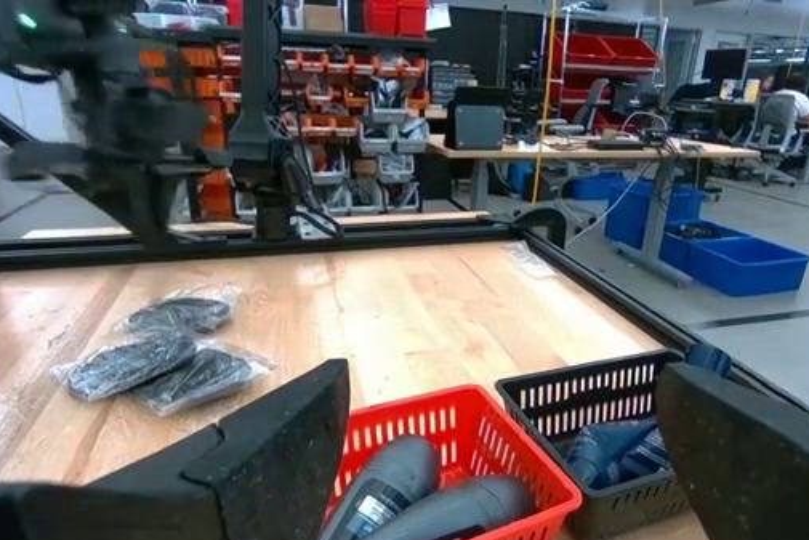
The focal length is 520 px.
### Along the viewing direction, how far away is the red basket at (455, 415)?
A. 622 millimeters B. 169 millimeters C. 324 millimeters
C. 324 millimeters

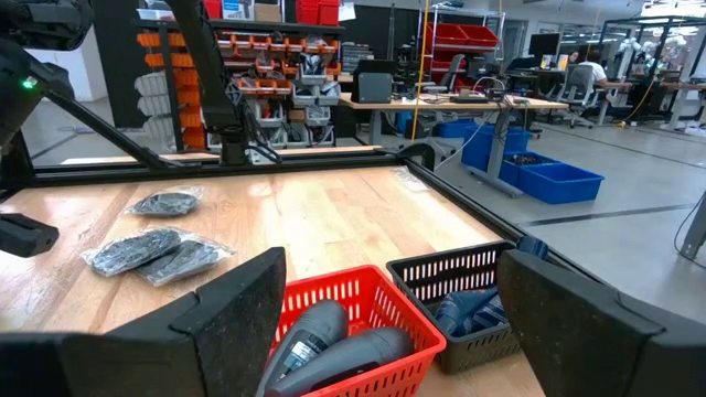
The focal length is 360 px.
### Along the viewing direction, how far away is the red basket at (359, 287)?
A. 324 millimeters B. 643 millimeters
A. 324 millimeters

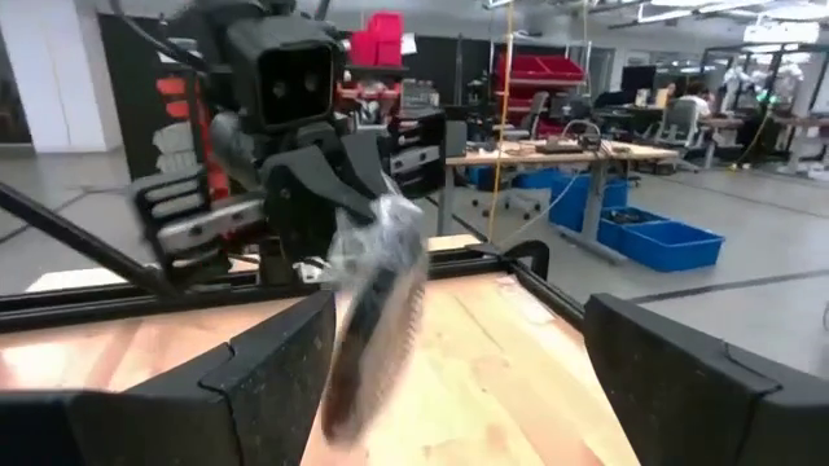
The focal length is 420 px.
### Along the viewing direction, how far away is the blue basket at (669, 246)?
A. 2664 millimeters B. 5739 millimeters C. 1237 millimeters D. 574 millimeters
A. 2664 millimeters

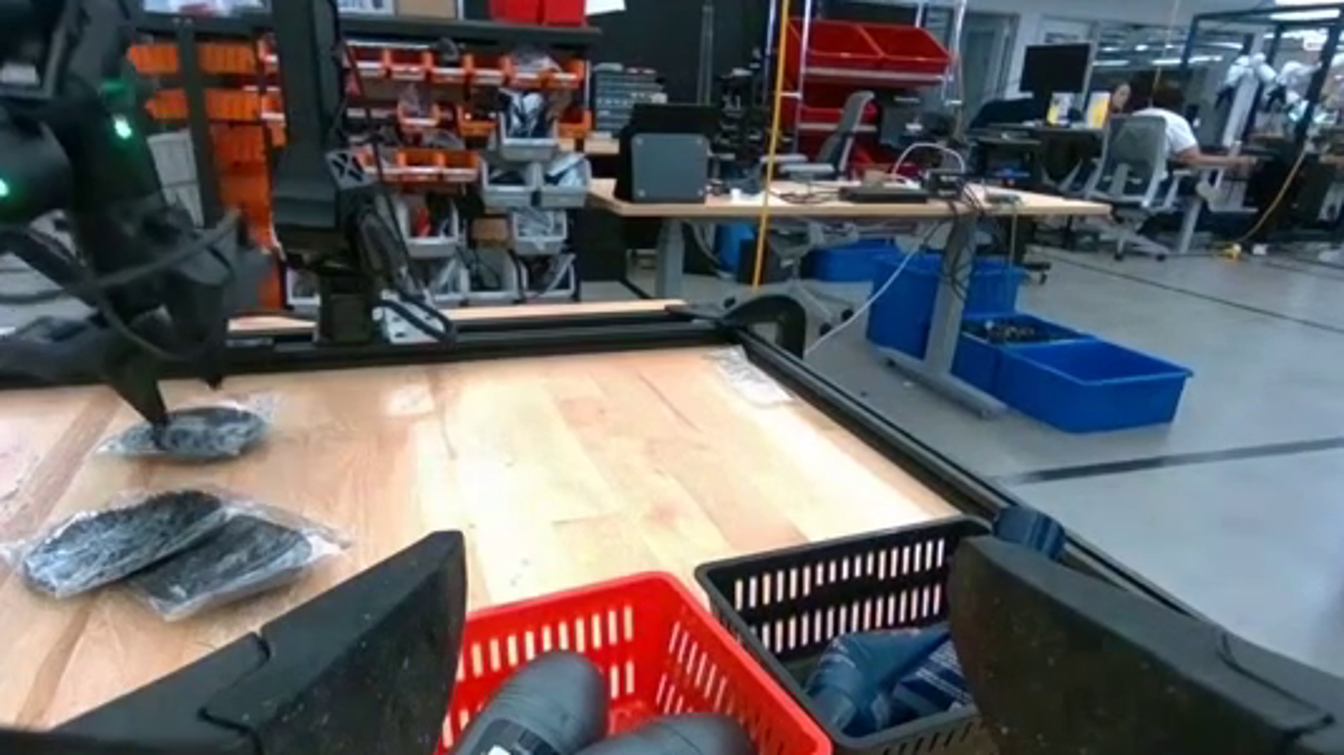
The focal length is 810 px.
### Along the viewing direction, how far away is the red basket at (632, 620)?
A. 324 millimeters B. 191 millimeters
A. 324 millimeters

